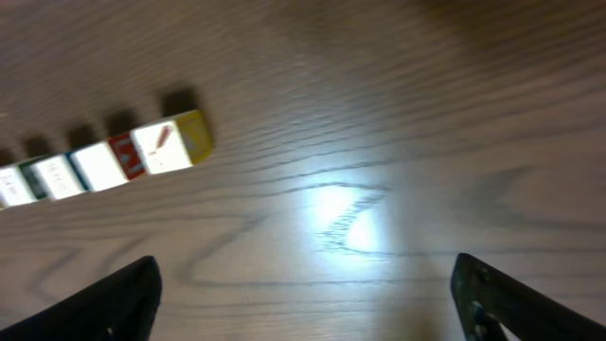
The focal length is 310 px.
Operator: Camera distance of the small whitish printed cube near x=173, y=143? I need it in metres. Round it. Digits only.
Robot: 0.18
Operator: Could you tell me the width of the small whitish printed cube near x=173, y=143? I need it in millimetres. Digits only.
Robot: 29
